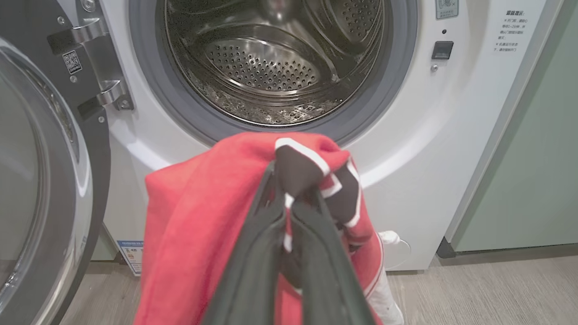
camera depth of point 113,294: 66.4 centimetres
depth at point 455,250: 61.1 centimetres
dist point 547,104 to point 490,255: 44.6 centimetres
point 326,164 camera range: 9.9 centimetres
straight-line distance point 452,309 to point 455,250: 11.7 centimetres
